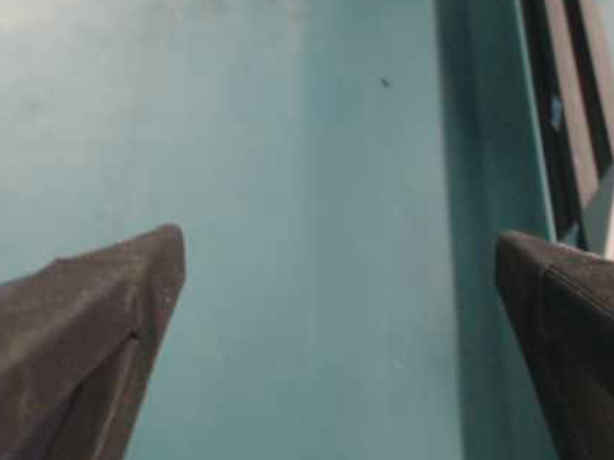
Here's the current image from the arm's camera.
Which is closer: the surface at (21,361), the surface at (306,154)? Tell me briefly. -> The surface at (21,361) is nearer the lens.
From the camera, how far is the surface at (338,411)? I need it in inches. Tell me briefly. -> Roughly 9.8 inches.
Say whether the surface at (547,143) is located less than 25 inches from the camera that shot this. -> Yes.
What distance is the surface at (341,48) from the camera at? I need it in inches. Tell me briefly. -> 13.1 inches, roughly.
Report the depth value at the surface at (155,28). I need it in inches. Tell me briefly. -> I'd say 12.8 inches.
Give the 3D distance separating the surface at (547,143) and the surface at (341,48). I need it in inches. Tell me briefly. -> I'd say 3.4 inches.
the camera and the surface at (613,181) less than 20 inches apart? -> Yes.
